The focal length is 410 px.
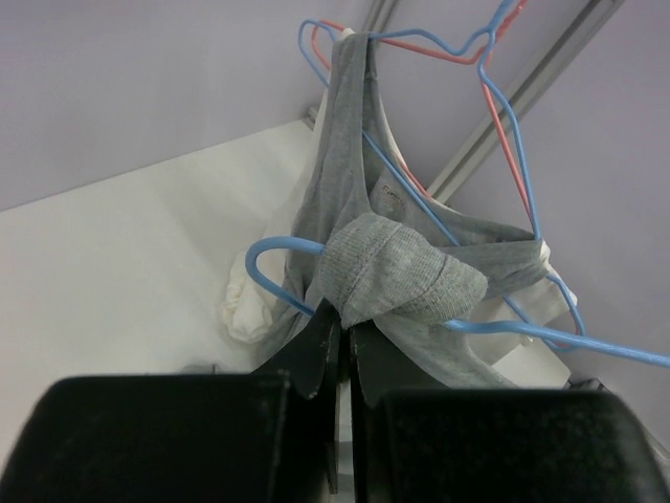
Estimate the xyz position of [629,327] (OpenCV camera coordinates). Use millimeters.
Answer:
(452, 117, 631)

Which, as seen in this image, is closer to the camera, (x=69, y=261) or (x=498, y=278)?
(x=498, y=278)

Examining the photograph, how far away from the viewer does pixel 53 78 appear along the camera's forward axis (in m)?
0.446

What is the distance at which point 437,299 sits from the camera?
0.376ft

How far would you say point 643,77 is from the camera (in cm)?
47.7

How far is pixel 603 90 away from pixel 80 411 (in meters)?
0.634

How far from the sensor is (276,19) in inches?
23.46

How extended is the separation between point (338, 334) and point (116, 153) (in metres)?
0.606

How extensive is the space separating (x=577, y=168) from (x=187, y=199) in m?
0.584

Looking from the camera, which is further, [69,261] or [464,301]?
[69,261]

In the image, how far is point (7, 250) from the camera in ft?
1.679

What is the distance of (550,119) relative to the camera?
0.570 m

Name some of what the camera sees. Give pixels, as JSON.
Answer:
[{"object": "blue hanger", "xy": [252, 262]}]

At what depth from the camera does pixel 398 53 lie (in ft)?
2.425

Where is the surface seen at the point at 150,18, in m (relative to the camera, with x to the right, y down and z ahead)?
(-0.220, -0.270, 0.467)

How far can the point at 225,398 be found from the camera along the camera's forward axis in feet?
0.109

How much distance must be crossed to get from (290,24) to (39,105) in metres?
0.361

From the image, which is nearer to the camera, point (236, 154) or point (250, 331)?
point (250, 331)
